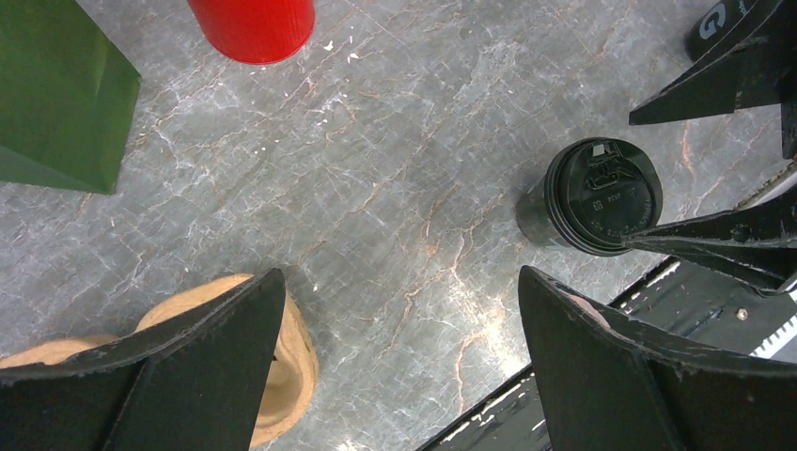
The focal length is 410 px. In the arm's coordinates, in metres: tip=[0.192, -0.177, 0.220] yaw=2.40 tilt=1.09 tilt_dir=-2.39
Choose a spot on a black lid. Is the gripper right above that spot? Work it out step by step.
Black lid: pixel (607, 183)
Going straight down, the gripper lands at: (369, 296)
Gap right in the image ≈ 0.165 m
Gap up in the image ≈ 0.076 m
Image right, in the arm's axes = (cos(yaw), sin(yaw)) = (cos(2.40), sin(2.40)) = (-0.737, 0.675)
Image up, in the arm's axes = (-sin(yaw), cos(yaw)) = (-0.675, -0.737)
Move = gap right * image right + gap up * image up = 0.165 * (-0.737, 0.675) + 0.076 * (-0.675, -0.737) = (-0.173, 0.055) m
New position = tip + move = (0.192, -0.177) + (-0.173, 0.055) = (0.019, -0.122) m
Length of the move = sqrt((-0.173)^2 + 0.055^2) = 0.182 m
Lined up (within 0.02 m)? 0.182 >= 0.02, so no
